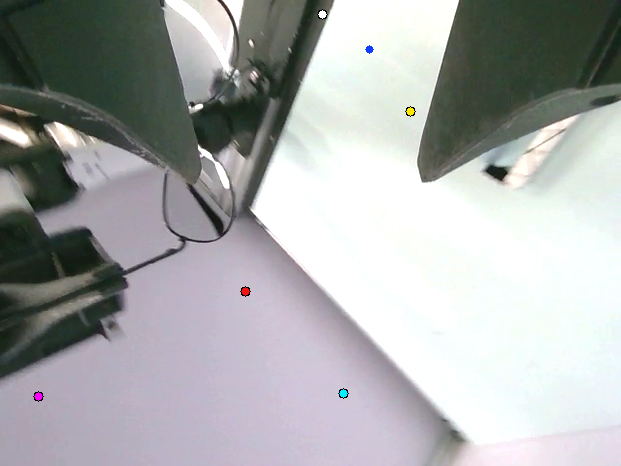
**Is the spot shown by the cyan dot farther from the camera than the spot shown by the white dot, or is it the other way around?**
the spot shown by the cyan dot

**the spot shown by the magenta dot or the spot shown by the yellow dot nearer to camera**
the spot shown by the yellow dot

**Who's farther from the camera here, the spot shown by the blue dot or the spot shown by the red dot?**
the spot shown by the red dot

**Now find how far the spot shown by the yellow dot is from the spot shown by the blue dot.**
10.5 centimeters

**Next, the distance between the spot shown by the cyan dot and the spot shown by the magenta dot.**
56.4 centimeters

